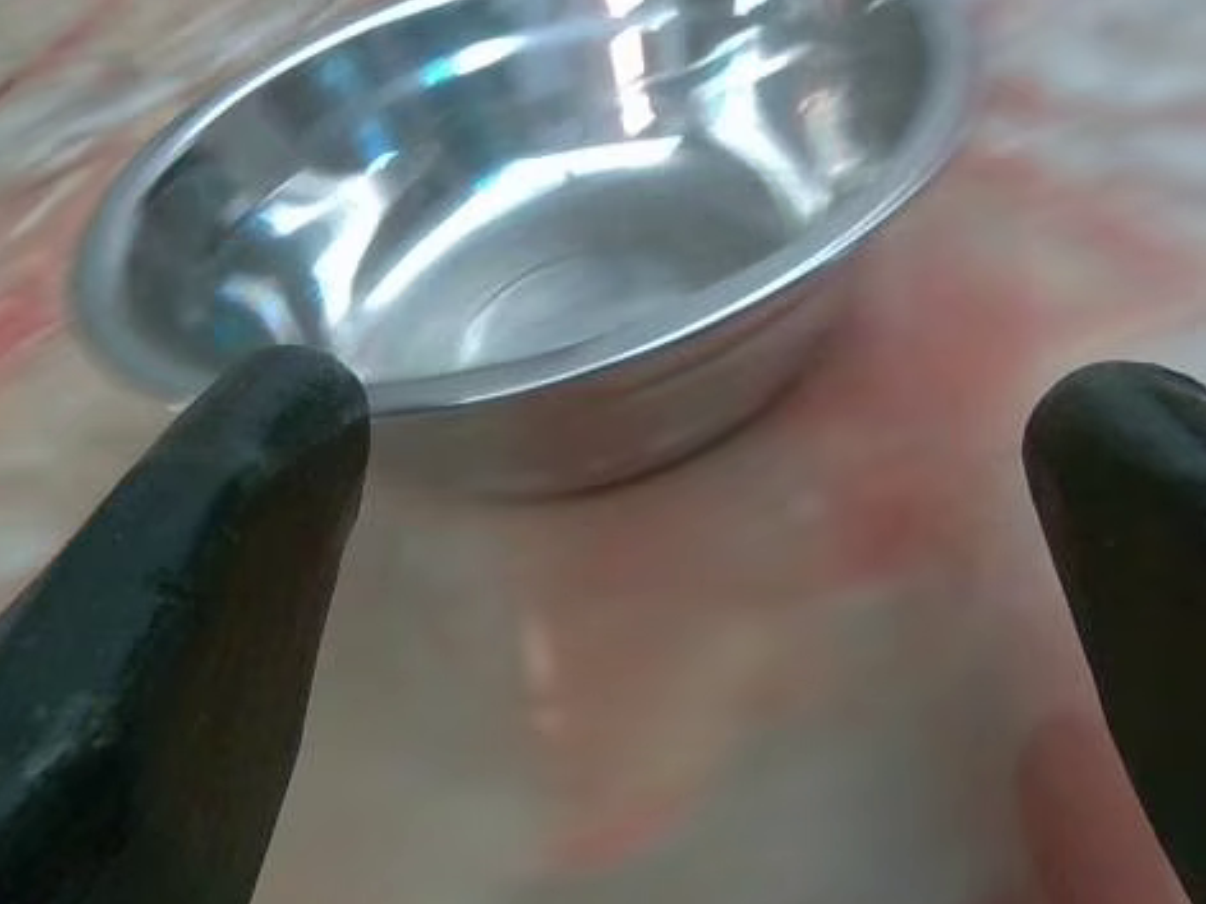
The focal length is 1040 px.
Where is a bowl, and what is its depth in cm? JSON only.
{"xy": [550, 182], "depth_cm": 19.5}
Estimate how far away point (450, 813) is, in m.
0.114
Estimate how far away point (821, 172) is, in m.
0.174
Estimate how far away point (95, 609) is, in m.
0.061
